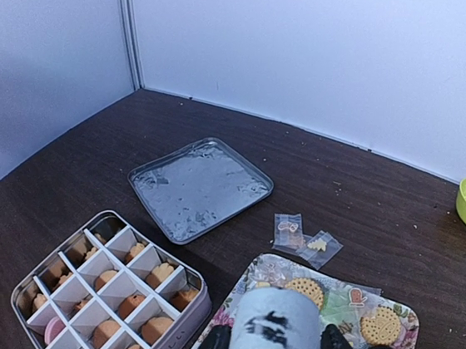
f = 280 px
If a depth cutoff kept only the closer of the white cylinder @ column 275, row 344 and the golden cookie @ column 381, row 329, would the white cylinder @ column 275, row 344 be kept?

Yes

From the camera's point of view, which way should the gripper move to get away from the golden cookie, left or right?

Left

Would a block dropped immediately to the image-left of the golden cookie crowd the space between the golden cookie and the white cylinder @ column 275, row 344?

Yes

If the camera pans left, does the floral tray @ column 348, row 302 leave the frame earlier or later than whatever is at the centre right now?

Earlier

